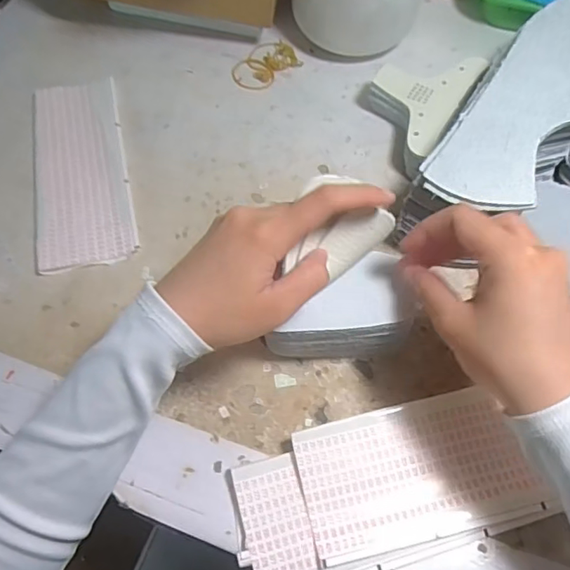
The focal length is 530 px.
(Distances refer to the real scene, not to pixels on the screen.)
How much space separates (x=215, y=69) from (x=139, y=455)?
0.365 meters

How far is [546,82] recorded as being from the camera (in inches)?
15.30

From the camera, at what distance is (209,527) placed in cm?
32.4

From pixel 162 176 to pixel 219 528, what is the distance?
281mm

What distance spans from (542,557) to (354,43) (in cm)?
43.6

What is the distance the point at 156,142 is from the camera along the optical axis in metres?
0.474

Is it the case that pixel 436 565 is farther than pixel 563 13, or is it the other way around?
pixel 563 13

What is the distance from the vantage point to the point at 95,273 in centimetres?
41.0

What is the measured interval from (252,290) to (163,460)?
141 mm

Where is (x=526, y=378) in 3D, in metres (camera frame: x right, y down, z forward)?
(0.115, 0.044, 0.253)

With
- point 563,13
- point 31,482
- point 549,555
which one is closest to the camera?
point 31,482

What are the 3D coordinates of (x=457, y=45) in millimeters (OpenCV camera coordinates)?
(174, -241, 535)

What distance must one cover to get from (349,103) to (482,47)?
0.510 feet

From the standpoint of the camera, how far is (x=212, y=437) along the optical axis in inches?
13.78

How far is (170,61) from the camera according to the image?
0.524m

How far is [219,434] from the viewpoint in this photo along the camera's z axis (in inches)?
13.84

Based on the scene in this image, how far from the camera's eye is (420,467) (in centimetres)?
33.0

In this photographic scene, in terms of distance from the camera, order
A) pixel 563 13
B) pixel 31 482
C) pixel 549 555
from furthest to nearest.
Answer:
pixel 563 13
pixel 549 555
pixel 31 482

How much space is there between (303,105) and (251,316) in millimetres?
282

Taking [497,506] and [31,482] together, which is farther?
[497,506]

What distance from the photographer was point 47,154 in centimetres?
46.6

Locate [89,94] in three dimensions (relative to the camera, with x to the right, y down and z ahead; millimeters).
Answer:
(-184, -179, 499)

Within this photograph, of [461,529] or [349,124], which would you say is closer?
[461,529]
